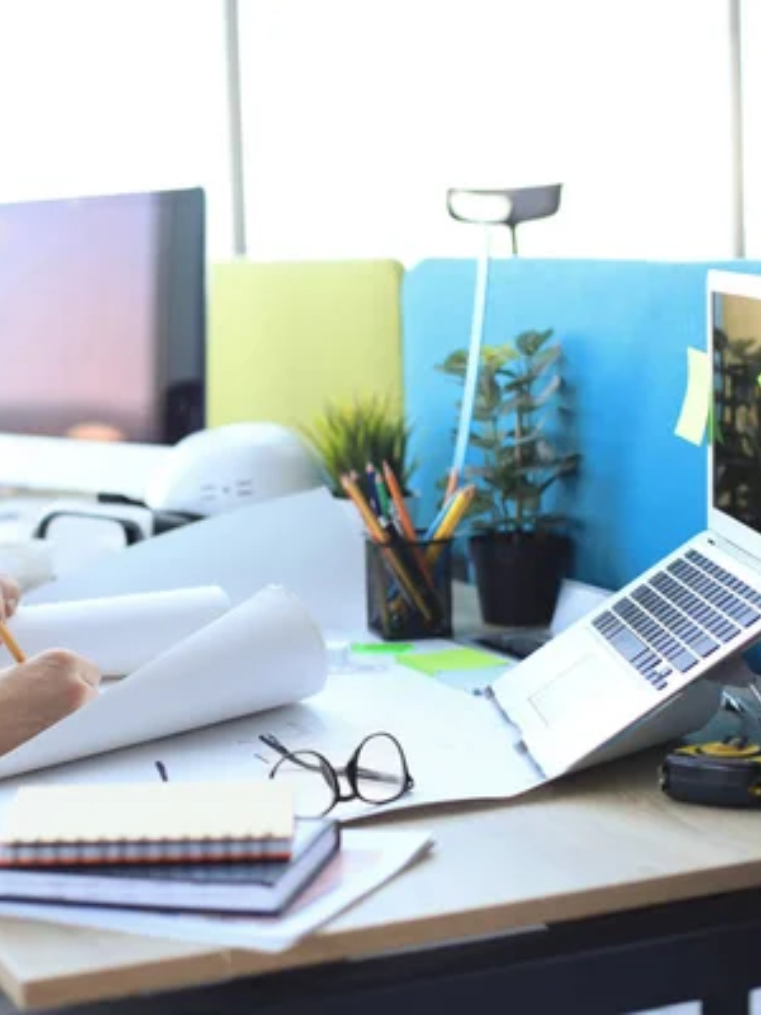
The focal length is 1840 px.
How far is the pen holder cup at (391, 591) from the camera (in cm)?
182.5
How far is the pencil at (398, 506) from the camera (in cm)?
185.4
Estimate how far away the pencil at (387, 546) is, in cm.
182.5
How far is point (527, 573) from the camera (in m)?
1.875
